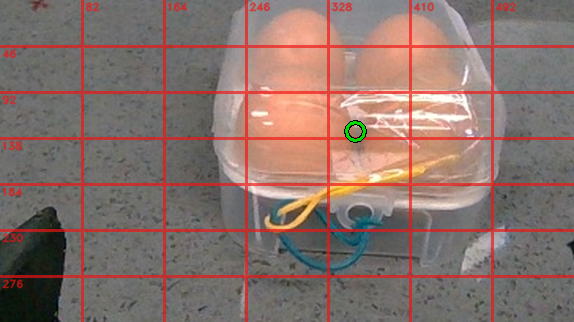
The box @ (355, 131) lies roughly 115 mm from the fingertips.
